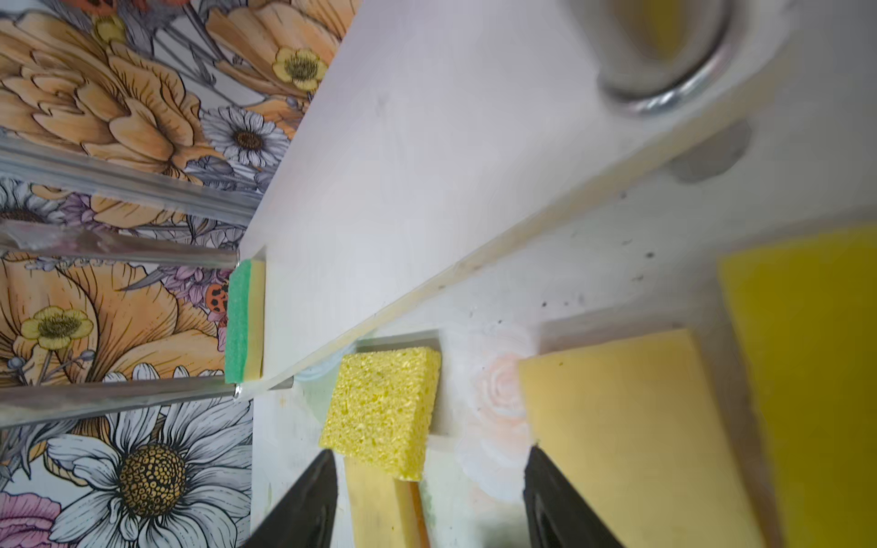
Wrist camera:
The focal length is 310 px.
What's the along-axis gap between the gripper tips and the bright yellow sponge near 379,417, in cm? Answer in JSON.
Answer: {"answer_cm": 9.5}
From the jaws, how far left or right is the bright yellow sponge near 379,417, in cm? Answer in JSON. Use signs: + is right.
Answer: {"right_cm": -3.4}
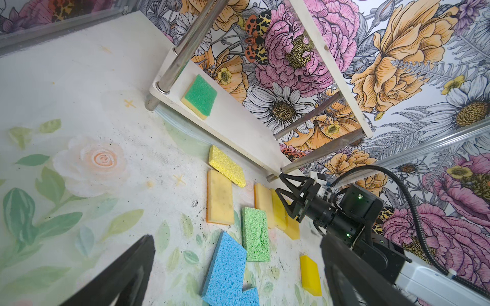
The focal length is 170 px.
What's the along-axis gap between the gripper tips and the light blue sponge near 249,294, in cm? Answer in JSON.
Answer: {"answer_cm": 12.9}
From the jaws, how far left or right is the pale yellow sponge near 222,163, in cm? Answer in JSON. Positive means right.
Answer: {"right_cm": -3.9}
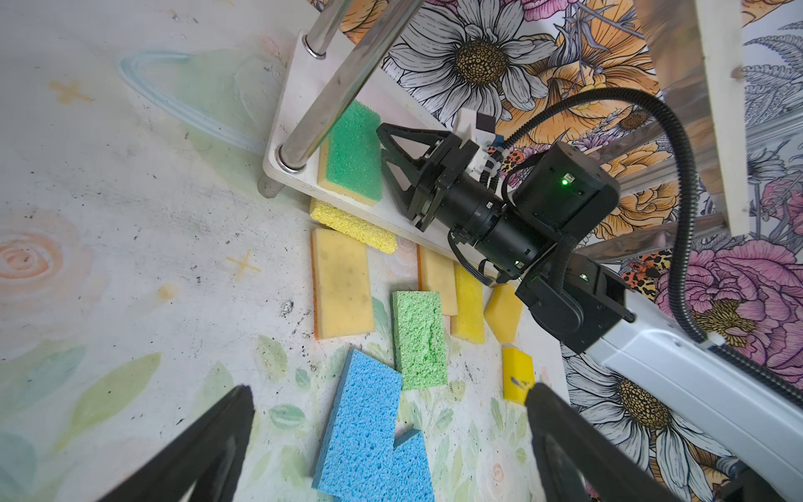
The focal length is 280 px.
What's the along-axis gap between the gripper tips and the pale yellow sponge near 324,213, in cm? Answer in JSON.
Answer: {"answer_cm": 23.8}
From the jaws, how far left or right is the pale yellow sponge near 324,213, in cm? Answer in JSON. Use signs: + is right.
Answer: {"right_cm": -7.2}
